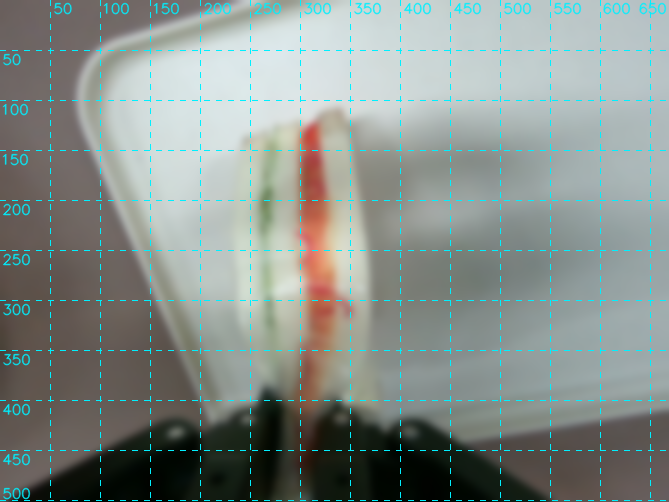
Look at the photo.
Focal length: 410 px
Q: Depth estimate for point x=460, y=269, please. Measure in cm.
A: 22.9
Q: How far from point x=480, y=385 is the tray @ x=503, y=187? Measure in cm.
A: 12.5
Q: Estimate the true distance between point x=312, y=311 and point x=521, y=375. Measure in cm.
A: 17.9
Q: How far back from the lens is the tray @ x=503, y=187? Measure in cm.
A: 21.2
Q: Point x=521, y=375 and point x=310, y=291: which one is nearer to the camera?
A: point x=310, y=291
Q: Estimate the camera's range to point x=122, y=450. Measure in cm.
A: 10.2
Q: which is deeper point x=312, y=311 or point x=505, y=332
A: point x=505, y=332
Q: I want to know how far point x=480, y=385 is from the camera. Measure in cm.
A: 25.5
